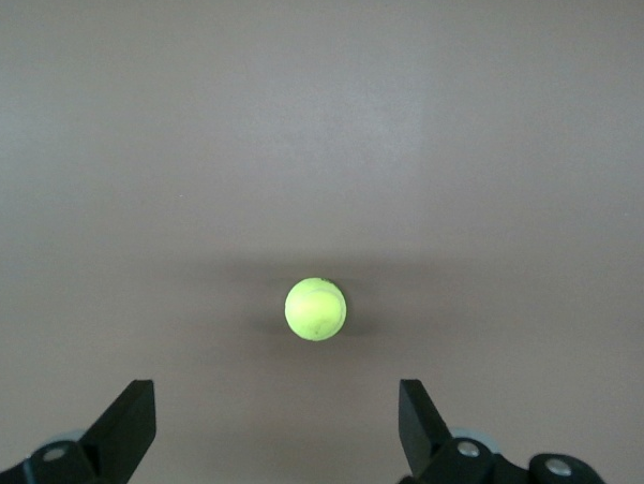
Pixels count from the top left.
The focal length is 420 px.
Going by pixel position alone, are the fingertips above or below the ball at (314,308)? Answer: Below.
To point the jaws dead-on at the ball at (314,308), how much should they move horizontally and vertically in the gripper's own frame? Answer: 2.0 cm to the right, 4.0 cm down.
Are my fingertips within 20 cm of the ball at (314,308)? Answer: No.
